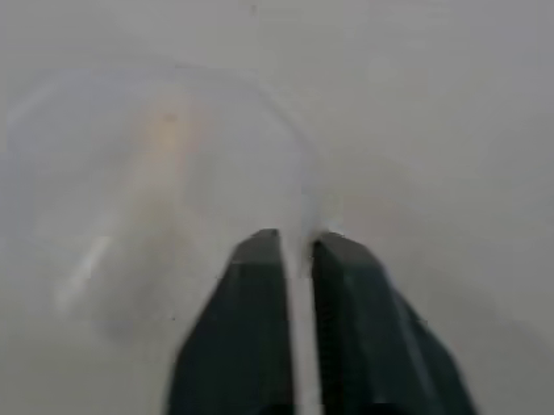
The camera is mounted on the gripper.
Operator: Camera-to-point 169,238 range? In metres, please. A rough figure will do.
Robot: It's roughly 0.13 m from the lens.
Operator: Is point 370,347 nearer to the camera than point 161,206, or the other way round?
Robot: point 370,347
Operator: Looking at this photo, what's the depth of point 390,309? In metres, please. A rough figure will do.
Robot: Estimated at 0.07 m.
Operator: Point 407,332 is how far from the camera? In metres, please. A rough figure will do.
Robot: 0.07 m.
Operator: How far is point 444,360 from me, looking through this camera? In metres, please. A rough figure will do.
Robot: Approximately 0.07 m.
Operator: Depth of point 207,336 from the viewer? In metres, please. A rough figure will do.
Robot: Close to 0.07 m.
